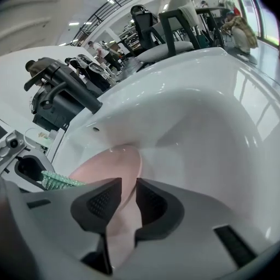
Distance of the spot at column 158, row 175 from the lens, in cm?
16.3 centimeters.
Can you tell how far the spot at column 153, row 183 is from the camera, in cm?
9.0 centimeters.
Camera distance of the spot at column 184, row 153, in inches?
5.8 inches.
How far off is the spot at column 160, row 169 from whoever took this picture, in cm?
16.8 centimeters.
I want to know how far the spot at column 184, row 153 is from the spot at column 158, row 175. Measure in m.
0.068 meters.
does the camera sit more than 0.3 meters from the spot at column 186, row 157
No.
